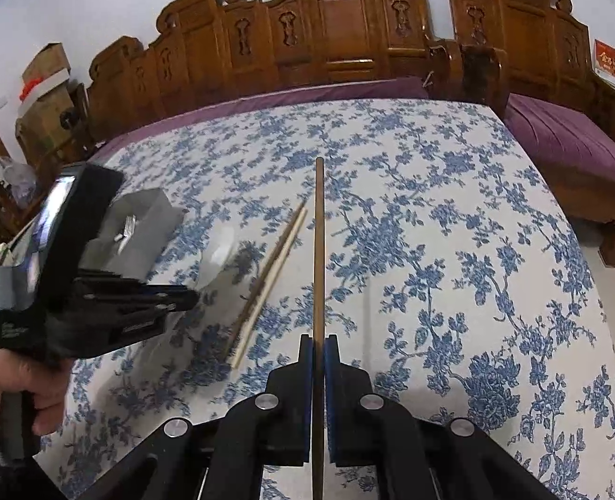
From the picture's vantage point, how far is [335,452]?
62 mm

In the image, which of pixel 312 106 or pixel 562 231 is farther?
pixel 312 106

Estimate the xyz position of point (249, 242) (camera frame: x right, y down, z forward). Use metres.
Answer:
(-0.064, -0.009, 0.319)

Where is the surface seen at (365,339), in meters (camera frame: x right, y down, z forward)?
(0.045, 0.069, 0.215)

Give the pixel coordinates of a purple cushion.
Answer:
(575, 144)

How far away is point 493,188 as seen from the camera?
1.013 feet

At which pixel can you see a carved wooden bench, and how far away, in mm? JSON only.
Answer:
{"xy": [343, 26], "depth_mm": 948}

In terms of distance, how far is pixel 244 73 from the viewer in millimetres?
1165

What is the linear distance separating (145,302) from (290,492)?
161mm

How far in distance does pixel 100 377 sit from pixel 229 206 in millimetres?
266

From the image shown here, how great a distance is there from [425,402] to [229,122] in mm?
681

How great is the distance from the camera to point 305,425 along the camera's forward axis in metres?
0.070

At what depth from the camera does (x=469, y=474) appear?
0.138 feet

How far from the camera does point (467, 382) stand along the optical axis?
0.564ft

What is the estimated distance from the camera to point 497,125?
0.430 meters

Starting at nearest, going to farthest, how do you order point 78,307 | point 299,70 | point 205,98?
point 78,307 → point 299,70 → point 205,98

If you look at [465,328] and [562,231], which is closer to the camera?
[465,328]

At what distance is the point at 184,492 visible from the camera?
0.151 ft

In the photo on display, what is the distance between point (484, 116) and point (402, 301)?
1.567ft
